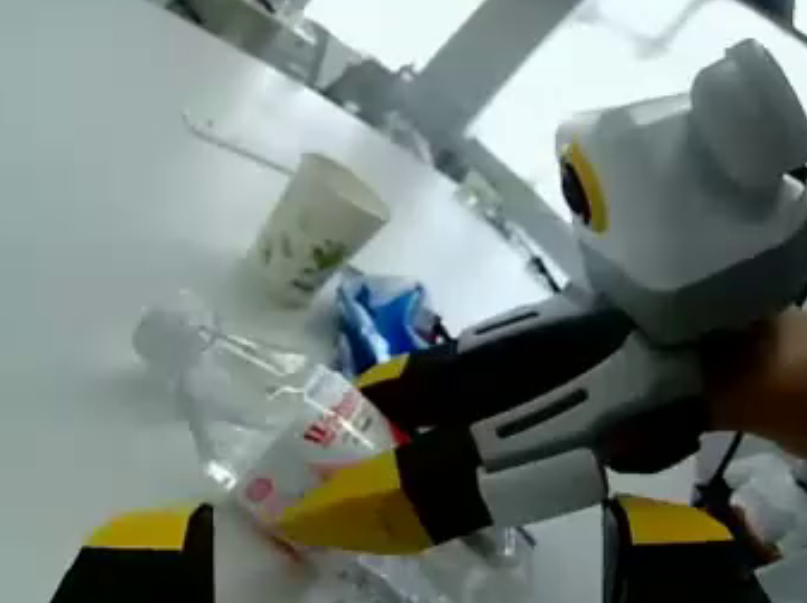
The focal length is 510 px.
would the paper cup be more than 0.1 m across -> no
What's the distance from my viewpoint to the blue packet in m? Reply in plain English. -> The blue packet has a depth from the camera of 0.322 m.
